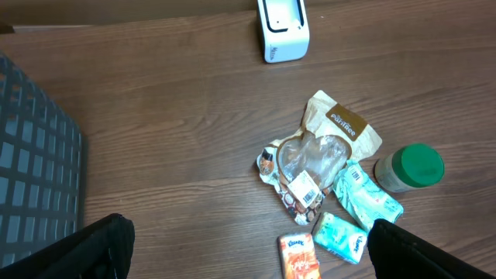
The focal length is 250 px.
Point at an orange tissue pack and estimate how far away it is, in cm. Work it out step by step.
Pixel: (298, 256)
Edge pixels: (280, 259), (316, 254)
Size in pixels = √((316 − 280)² + (259 − 254)²) = 36 px
Physical size ≈ 5.6 cm
Depth = focal length × physical size ÷ size in pixels = 250 × 5.6 ÷ 36 = 38.9 cm
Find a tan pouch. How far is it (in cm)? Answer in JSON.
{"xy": [340, 123], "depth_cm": 44.8}
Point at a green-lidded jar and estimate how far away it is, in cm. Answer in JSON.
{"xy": [410, 164], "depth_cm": 37.5}
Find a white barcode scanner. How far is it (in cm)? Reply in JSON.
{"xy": [283, 29], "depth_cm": 47.7}
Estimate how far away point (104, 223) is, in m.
0.082
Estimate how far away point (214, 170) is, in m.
0.449
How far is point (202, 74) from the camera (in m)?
0.516
